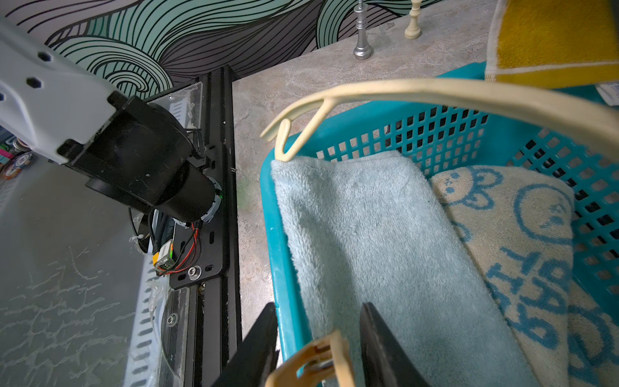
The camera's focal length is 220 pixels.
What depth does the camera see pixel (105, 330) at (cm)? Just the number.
26.7
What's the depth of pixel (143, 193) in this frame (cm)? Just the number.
19.5
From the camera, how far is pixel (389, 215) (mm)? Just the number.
170
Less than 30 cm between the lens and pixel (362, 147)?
yes
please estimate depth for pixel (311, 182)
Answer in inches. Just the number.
6.4
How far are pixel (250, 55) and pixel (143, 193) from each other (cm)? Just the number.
37.6
